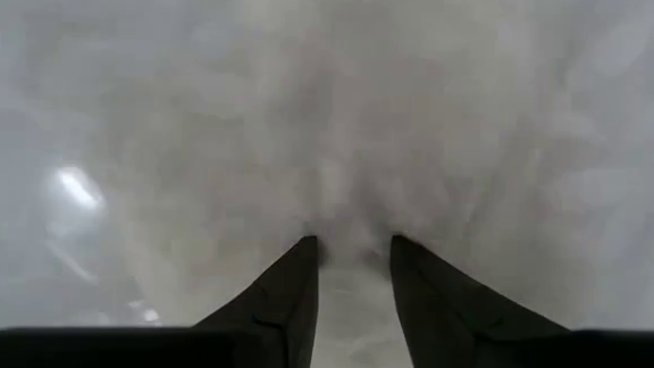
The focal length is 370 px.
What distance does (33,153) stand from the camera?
11.3cm

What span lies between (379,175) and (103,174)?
0.279 feet

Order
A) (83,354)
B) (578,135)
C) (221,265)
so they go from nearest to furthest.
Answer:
(83,354) < (578,135) < (221,265)

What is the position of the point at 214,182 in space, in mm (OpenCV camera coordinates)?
(-34, 0, 108)

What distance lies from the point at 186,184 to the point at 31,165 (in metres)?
0.053

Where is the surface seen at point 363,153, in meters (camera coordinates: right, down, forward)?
(0.010, -0.008, 0.098)

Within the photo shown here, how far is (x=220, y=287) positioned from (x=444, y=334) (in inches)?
3.11

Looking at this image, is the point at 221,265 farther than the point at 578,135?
Yes

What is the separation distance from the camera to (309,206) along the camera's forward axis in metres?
0.107

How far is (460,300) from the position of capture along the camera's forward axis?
6.9 centimetres

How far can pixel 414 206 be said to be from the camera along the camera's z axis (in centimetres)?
10.2

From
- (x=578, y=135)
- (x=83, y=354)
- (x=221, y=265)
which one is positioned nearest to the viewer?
(x=83, y=354)

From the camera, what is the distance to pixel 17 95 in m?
0.106

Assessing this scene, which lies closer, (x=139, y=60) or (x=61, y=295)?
(x=139, y=60)

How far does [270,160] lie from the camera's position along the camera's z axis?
103 millimetres

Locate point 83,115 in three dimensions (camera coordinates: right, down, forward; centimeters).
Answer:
(-7.1, -2.0, 10.5)

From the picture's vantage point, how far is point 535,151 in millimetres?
91

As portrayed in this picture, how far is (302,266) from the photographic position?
8.3 centimetres

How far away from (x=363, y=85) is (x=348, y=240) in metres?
0.045

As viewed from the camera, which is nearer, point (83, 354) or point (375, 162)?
point (83, 354)

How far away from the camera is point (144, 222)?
118mm

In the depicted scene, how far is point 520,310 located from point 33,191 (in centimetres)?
14.5

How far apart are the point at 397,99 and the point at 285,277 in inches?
1.95
